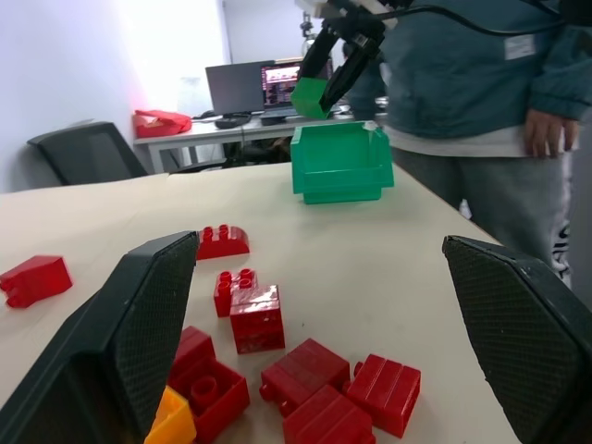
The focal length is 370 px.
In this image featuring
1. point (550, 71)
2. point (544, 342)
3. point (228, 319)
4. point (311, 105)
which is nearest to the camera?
point (544, 342)

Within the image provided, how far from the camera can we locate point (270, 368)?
0.662 feet

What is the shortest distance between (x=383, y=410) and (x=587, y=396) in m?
0.131

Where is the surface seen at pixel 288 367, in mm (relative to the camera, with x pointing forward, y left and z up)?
(202, 4, -80)

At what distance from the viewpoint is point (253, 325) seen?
0.241m

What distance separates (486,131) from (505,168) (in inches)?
3.77

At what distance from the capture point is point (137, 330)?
6.5 centimetres

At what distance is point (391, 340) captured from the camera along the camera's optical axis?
0.807 ft

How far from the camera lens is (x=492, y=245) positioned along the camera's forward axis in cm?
8.7

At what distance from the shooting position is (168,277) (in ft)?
0.259

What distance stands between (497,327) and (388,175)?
17.25 inches

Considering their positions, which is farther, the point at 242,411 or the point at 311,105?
the point at 311,105

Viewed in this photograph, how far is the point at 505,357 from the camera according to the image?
0.074 metres

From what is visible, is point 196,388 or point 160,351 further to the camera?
point 196,388

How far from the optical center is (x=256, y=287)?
0.934ft

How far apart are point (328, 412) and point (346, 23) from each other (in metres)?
0.323

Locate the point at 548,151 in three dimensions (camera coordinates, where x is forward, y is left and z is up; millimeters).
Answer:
(730, -513, 148)

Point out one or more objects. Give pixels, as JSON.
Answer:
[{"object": "black chair", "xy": [88, 154]}, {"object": "teal jacket", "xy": [481, 74]}, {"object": "laptop", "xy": [269, 87]}]
